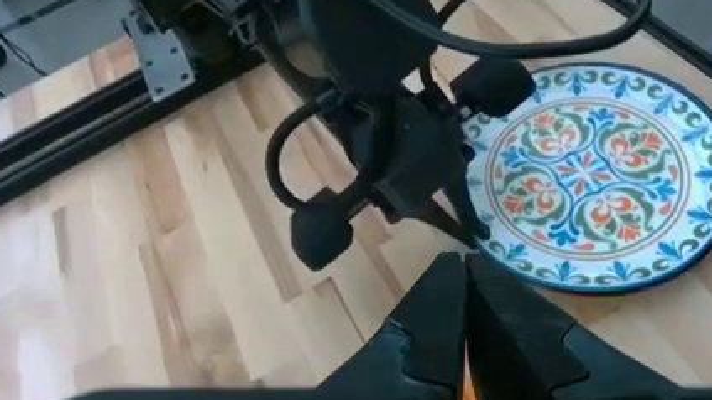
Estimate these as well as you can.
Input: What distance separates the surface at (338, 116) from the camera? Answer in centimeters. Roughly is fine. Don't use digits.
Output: Thirty-two centimetres.
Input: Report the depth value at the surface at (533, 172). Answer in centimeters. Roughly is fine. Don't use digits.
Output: Forty-two centimetres.
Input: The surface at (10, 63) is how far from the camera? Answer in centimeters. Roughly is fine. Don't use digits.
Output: Two hundred thirty-three centimetres.
